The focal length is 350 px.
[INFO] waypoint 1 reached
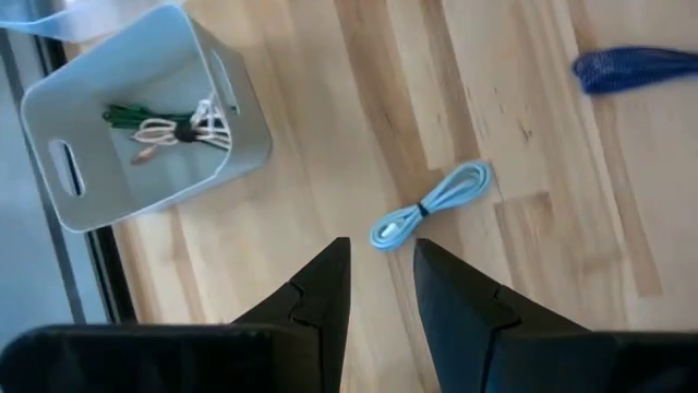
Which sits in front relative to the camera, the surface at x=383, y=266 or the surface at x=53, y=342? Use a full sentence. The nearer to the camera, of the surface at x=383, y=266 and the surface at x=53, y=342, is the surface at x=53, y=342.
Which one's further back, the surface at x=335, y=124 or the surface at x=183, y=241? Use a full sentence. Of the surface at x=335, y=124 and the surface at x=183, y=241, the more distant from the viewpoint is the surface at x=183, y=241.
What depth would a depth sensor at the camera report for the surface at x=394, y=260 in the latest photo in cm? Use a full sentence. The camera sees the surface at x=394, y=260 in the latest photo at a depth of 32.7 centimeters.
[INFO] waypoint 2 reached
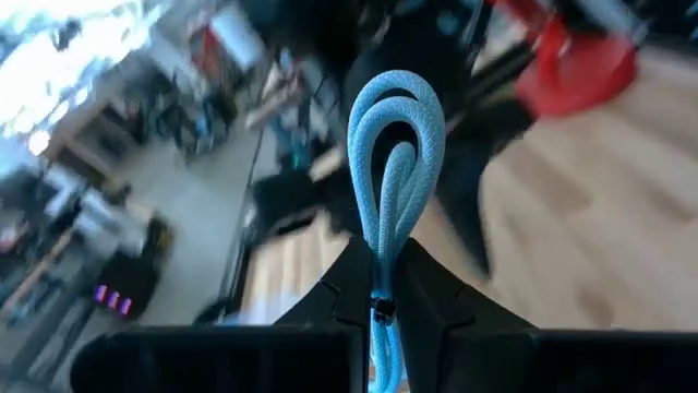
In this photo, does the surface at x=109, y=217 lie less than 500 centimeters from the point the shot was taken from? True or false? True
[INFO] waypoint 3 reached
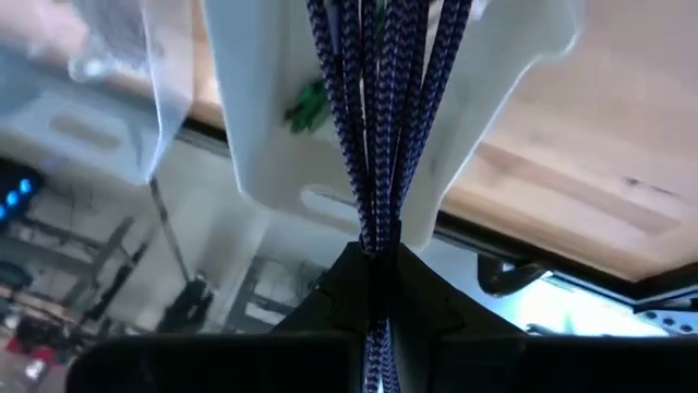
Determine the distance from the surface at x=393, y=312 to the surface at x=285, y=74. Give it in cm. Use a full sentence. The vector from the surface at x=393, y=312 to the surface at x=285, y=74 has a length of 20.3 centimeters.
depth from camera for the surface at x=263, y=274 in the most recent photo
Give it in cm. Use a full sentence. The surface at x=263, y=274 in the most recent photo lies at roughly 301.8 centimeters from the camera.
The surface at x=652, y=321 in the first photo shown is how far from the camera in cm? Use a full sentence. The depth of the surface at x=652, y=321 in the first photo shown is 27.8 centimeters.
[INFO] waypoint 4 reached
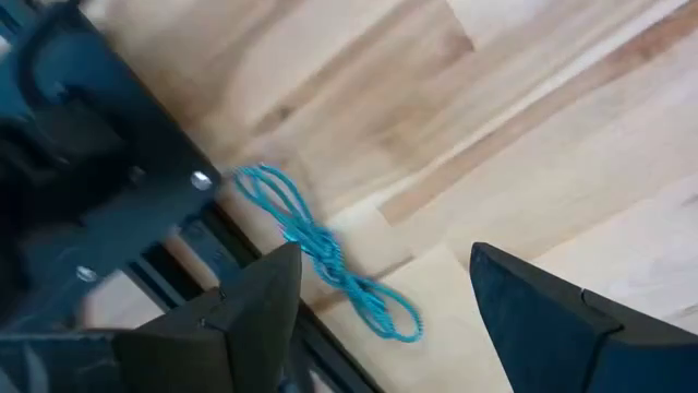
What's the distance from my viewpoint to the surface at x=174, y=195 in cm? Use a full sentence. Seen from the camera, the surface at x=174, y=195 lies at a depth of 21.5 centimeters.
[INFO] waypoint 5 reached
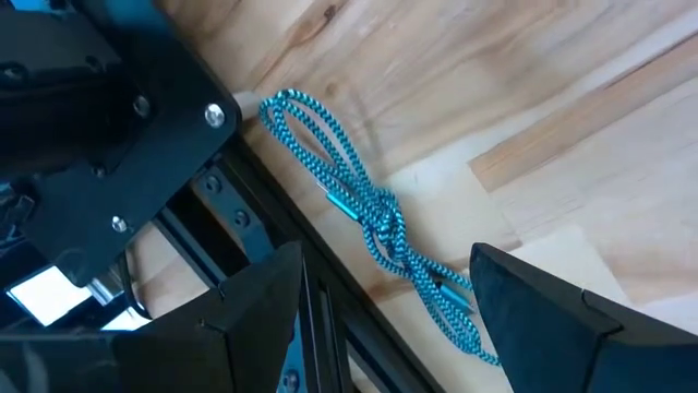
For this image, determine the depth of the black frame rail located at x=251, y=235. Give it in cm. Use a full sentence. The camera sees the black frame rail located at x=251, y=235 at a depth of 17.5 centimeters.
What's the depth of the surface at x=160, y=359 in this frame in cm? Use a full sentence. From where the picture was taken, the surface at x=160, y=359 is about 4.1 centimeters away.
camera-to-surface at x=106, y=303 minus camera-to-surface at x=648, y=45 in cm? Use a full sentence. Subtracting the depth of the surface at x=648, y=45 from that of the surface at x=106, y=303 gives 14.4 centimeters.
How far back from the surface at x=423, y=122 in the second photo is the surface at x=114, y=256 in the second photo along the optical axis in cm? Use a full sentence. Behind the surface at x=423, y=122 in the second photo, at a greater camera distance, sits the surface at x=114, y=256 in the second photo, by 319.9 centimeters.
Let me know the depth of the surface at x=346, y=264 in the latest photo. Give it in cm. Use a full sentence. The picture puts the surface at x=346, y=264 in the latest photo at a depth of 20.3 centimeters.
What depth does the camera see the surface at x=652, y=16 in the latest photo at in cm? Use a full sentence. Measured from the camera, the surface at x=652, y=16 in the latest photo is 12.0 centimeters away.
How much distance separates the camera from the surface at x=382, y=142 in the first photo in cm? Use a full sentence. Looking through the camera, the surface at x=382, y=142 in the first photo is about 32.1 centimeters away.
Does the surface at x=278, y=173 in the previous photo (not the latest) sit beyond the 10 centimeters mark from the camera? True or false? True
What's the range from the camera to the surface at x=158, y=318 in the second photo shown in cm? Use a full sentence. The estimated depth of the surface at x=158, y=318 in the second photo shown from the camera is 300.6 centimeters.
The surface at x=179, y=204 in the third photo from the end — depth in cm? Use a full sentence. The surface at x=179, y=204 in the third photo from the end lies at roughly 250.9 centimeters from the camera.
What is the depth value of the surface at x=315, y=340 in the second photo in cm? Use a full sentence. The surface at x=315, y=340 in the second photo appears at a camera distance of 3.5 centimeters.
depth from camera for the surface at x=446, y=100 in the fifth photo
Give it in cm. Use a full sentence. The camera is separated from the surface at x=446, y=100 in the fifth photo by 14.9 centimeters.
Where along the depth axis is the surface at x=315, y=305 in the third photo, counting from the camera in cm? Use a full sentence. The range from the camera to the surface at x=315, y=305 in the third photo is 6.6 centimeters.
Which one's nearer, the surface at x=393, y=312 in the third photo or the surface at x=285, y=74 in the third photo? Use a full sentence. For the surface at x=393, y=312 in the third photo versus the surface at x=285, y=74 in the third photo, closer to the camera is the surface at x=393, y=312 in the third photo.
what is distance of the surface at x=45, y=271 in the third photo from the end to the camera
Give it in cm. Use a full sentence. The surface at x=45, y=271 in the third photo from the end appears at a camera distance of 283.4 centimeters.
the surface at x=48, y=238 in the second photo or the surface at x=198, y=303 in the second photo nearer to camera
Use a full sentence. Of the two, the surface at x=48, y=238 in the second photo and the surface at x=198, y=303 in the second photo, the one nearest the camera is the surface at x=198, y=303 in the second photo.
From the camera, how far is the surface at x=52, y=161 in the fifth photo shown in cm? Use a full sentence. In camera coordinates, the surface at x=52, y=161 in the fifth photo shown has a depth of 15.0 centimeters.
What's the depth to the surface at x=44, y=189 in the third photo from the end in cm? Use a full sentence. Measured from the camera, the surface at x=44, y=189 in the third photo from the end is 298.3 centimeters away.
